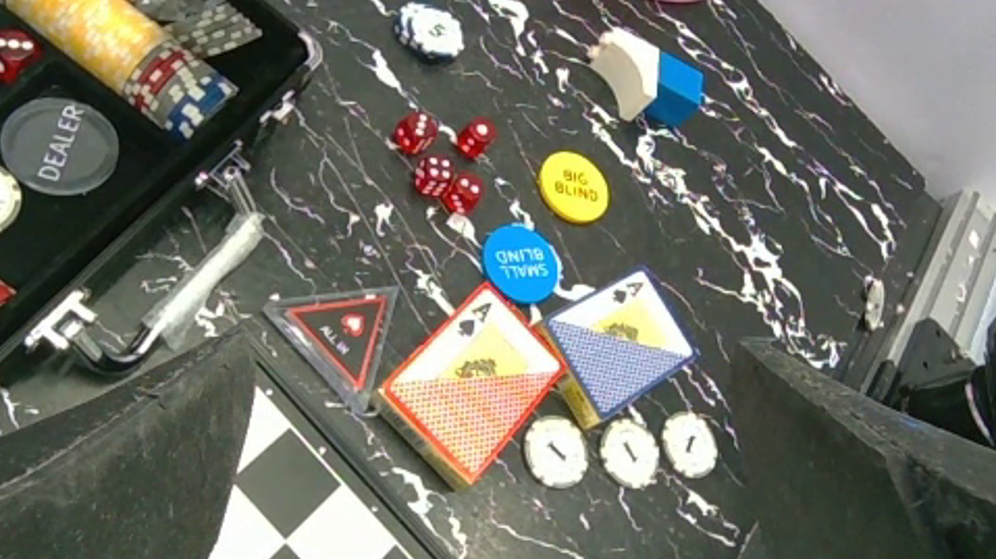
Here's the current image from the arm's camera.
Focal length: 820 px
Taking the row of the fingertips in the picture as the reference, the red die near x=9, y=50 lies above it.
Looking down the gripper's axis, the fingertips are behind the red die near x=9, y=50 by 23.1 cm.
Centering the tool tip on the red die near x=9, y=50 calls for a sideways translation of 22.6 cm left.
